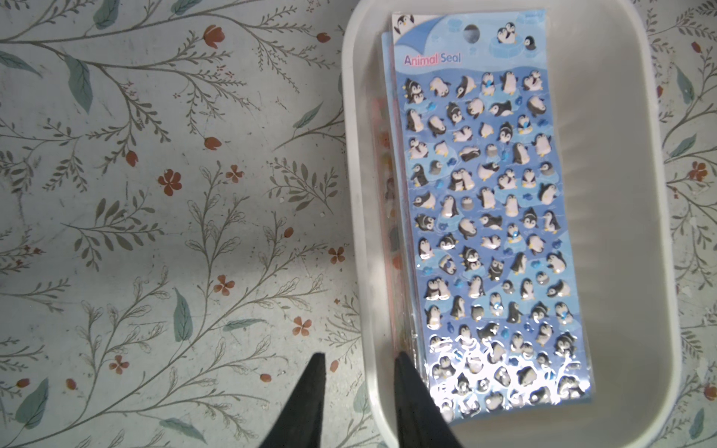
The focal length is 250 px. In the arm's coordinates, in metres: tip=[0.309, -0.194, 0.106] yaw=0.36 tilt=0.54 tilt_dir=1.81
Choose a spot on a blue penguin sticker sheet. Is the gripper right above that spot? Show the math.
Blue penguin sticker sheet: pixel (486, 237)
Where the gripper would land: (350, 305)
Error right in the image ~ 0.076 m
Error up in the image ~ 0.046 m
Image right, in the arm's axes = (cos(yaw), sin(yaw)) = (cos(0.36), sin(0.36)) = (0.936, 0.352)
Image up, in the arm's axes = (-sin(yaw), cos(yaw)) = (-0.352, 0.936)
Move = error right * image right + error up * image up = 0.076 * (0.936, 0.352) + 0.046 * (-0.352, 0.936) = (0.055, 0.070) m
New position = tip + move = (0.309, -0.194) + (0.055, 0.070) = (0.364, -0.124) m
Length of the move = sqrt(0.055**2 + 0.070**2) = 0.089 m
Lined up (within 0.02 m)? 0.089 >= 0.02, so no
